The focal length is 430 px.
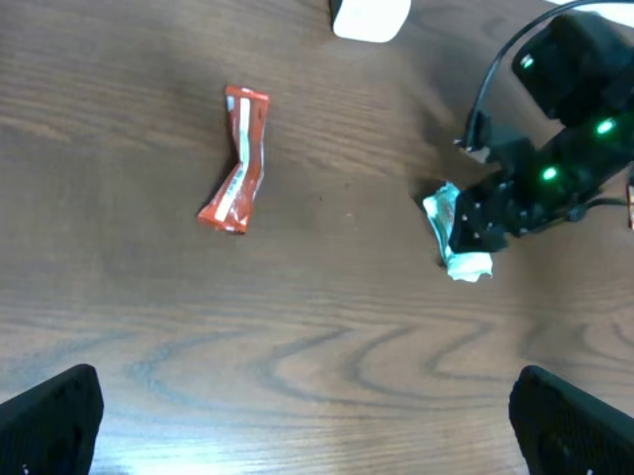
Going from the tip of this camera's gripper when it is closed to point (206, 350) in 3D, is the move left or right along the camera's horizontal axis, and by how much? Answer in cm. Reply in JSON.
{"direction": "left", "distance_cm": 10.3}

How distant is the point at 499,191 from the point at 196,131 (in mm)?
313

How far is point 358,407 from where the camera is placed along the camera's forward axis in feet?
1.474

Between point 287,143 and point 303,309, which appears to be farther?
point 287,143

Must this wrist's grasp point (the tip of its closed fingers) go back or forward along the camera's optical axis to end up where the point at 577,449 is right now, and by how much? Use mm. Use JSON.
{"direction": "back", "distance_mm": 21}

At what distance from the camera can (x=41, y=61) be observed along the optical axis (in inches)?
16.40

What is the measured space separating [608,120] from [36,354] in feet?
1.623

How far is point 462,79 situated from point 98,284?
534 mm

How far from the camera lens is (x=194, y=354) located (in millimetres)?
404

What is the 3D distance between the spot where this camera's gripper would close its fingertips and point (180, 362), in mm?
339

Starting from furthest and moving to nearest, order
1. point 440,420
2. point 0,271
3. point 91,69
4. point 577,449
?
point 440,420 → point 91,69 → point 0,271 → point 577,449

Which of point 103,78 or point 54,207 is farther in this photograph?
point 103,78

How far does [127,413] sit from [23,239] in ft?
0.598

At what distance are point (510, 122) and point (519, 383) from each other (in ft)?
2.002

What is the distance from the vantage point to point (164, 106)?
449mm

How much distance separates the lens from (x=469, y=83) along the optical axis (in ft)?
2.005

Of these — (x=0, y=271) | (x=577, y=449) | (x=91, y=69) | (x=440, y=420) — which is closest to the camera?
(x=577, y=449)

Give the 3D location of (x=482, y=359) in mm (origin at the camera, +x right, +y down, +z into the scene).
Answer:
(197, 146, 514)

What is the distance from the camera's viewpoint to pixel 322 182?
49.3 cm

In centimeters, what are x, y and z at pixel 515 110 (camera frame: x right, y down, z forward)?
(29.0, -18.6, 63.1)

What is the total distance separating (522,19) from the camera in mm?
685

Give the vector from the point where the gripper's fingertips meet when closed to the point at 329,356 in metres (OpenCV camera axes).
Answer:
(0.016, 0.092, 0.355)

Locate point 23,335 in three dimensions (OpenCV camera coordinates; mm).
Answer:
(-253, 85, 360)

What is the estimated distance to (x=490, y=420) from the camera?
1.640 ft

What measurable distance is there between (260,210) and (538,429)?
0.394 metres

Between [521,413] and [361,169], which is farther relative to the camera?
[361,169]

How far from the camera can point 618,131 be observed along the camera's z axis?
31.4 cm
